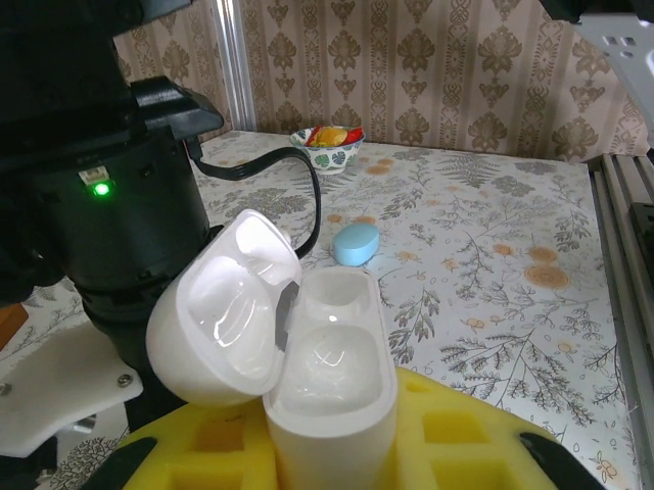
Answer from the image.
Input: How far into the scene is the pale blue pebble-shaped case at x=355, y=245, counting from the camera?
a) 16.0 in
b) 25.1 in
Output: a)
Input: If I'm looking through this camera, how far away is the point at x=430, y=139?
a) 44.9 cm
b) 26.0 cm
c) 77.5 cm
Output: c)
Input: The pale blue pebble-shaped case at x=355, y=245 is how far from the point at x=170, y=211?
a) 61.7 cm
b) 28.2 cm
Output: b)
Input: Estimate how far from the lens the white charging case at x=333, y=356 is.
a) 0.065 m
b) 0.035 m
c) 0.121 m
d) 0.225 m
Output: a)
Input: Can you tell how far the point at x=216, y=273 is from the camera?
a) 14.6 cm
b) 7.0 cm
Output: b)
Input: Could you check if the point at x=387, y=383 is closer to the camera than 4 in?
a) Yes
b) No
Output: a)
